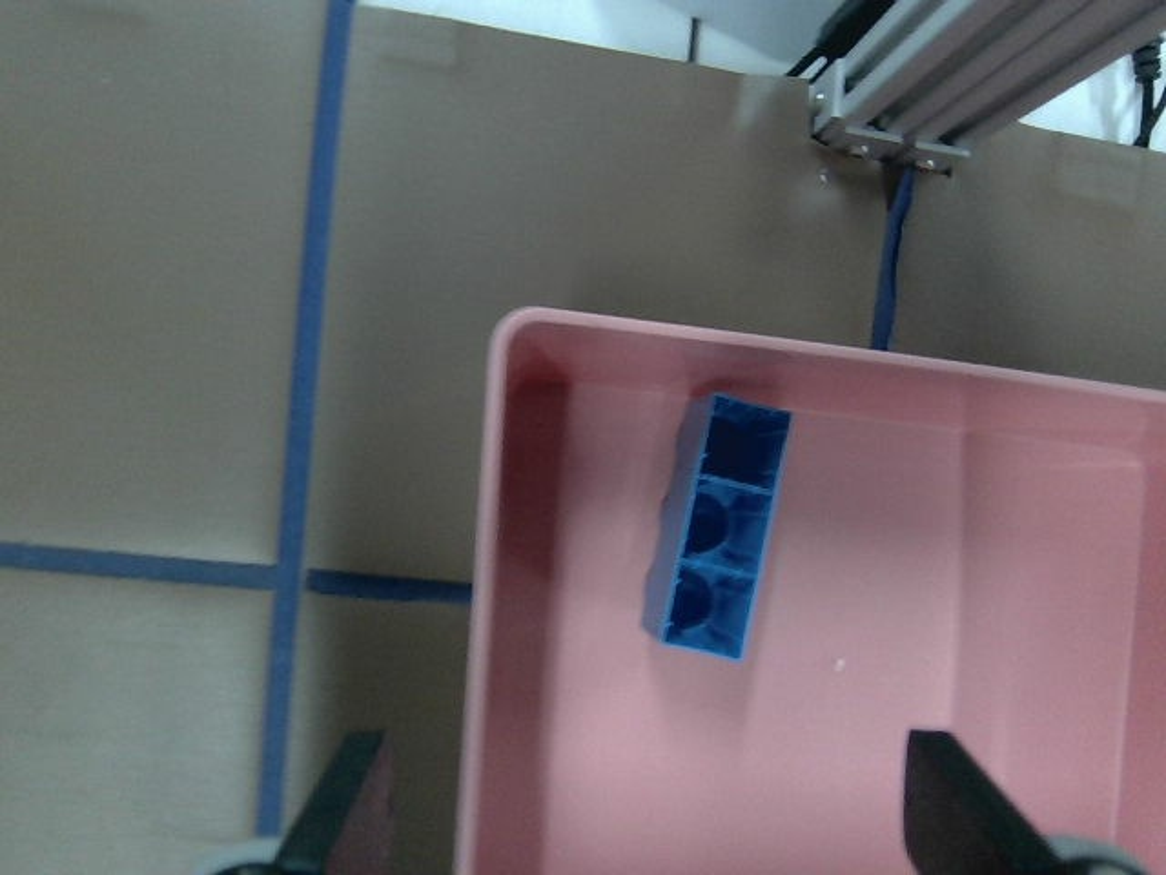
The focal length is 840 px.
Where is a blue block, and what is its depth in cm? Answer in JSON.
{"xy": [731, 447], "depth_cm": 33.3}
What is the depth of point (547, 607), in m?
0.36
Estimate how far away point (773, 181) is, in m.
0.38
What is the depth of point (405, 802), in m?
0.35
